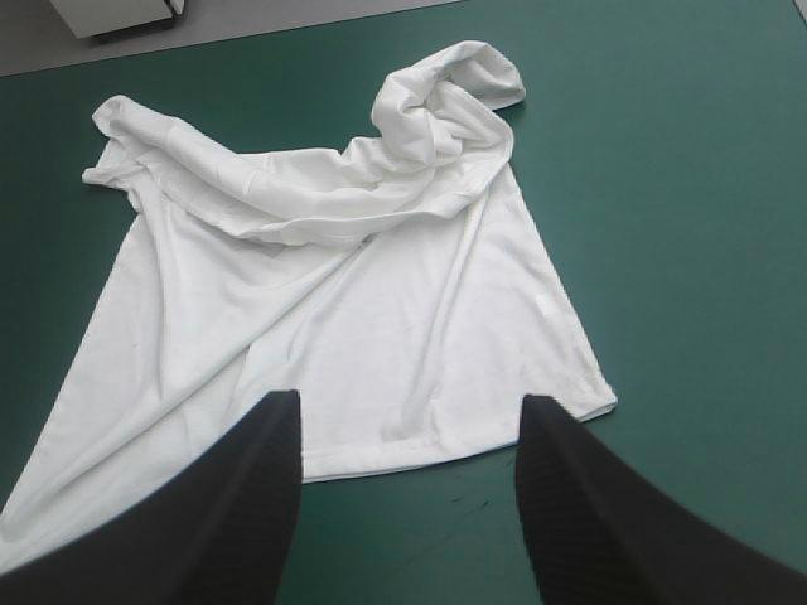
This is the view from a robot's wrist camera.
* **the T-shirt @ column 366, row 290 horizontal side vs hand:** left
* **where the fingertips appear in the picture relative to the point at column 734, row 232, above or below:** below
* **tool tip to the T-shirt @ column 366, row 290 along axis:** 0.38 meters
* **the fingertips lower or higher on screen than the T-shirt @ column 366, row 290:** lower
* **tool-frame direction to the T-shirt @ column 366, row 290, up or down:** down
